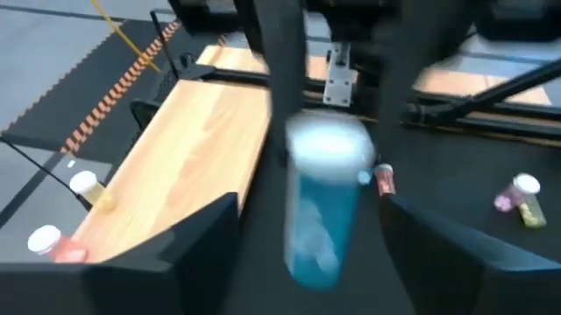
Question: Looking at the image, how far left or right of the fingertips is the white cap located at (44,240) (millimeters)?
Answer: Roughly 255 millimeters left.

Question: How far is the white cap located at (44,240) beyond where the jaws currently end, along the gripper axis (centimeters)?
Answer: I'd say 14.4 centimeters.

